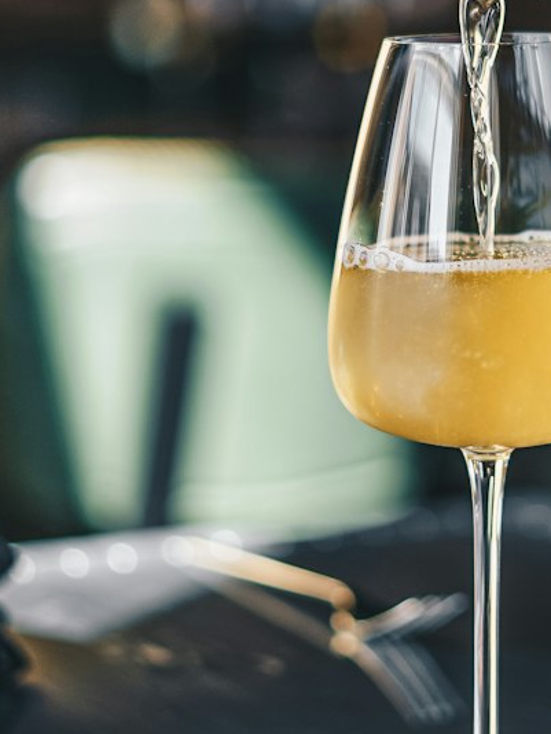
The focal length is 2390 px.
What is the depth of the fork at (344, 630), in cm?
115.6
